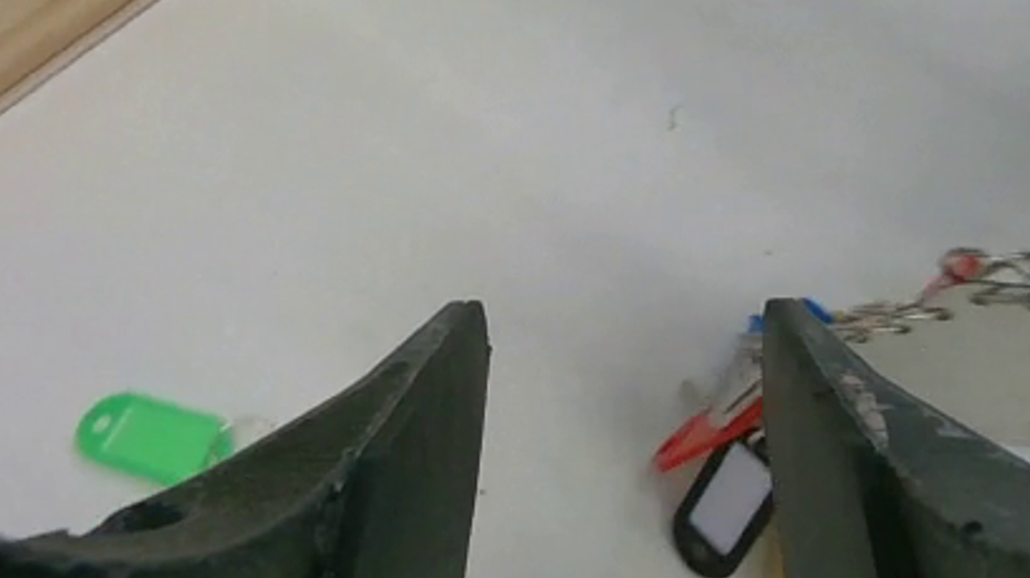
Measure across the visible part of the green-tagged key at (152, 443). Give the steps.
Actual span ≈ 2.1 cm
Edges: (143, 475), (165, 403)
Span in pixels = √((165 - 143)² + (475 - 403)²) = 75 px
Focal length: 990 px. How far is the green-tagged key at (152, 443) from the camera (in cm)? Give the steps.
Distance from the camera = focal length × actual span / span in pixels = 990 × 2.1 / 75 = 27.7 cm
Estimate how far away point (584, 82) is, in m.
0.35
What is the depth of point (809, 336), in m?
0.12
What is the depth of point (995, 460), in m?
0.09
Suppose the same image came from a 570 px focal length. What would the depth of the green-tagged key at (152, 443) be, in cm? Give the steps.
Distance from the camera = focal length × actual span / span in pixels = 570 × 2.1 / 75 = 16.0 cm
